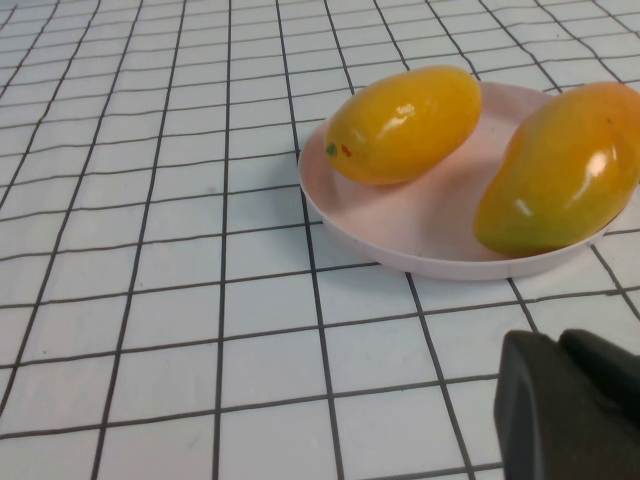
Prompt: Relative to the photo, should the yellow fruit near 401,125 be pushed down or up so it arrives at the pink plate near 412,227?
Response: Down

Prompt: Would a finger opening of 0.1 m be too small for the yellow fruit near 401,125?
Response: No

